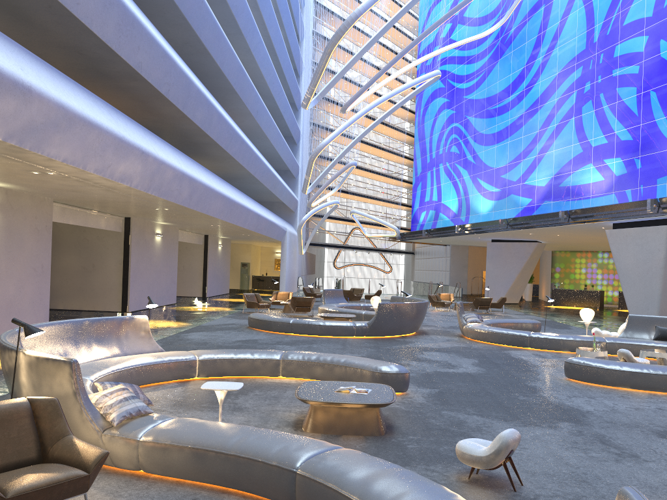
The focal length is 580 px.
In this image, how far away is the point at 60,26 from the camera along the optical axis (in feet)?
39.7

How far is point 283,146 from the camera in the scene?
114ft

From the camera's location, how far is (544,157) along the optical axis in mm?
29309

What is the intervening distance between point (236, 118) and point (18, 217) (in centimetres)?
1653

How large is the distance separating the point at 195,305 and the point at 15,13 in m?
15.4

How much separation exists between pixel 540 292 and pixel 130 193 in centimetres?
3886

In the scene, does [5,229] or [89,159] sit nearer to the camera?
[89,159]

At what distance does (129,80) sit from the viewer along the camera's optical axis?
15.6 meters

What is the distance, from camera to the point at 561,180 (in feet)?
91.4

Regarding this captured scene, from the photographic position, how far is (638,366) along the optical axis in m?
9.64

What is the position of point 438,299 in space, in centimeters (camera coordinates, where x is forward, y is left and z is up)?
(2814, -513, -144)

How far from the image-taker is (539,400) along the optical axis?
8664 mm

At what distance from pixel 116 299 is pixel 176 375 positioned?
42.9 ft

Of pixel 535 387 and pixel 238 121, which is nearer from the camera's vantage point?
pixel 535 387

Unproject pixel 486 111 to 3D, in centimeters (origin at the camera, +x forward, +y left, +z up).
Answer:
(3516, -930, 963)

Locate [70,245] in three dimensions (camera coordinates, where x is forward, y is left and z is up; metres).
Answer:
(20.89, 9.51, 0.89)

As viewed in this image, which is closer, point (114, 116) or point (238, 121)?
point (114, 116)

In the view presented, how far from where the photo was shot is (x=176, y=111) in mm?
18539

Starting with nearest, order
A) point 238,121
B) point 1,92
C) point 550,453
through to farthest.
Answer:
point 550,453 < point 1,92 < point 238,121

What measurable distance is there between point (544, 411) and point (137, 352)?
613cm

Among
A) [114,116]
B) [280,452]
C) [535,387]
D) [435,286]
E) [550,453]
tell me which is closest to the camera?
[280,452]

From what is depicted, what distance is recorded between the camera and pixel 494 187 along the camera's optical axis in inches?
1337

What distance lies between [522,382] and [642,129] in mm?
17586
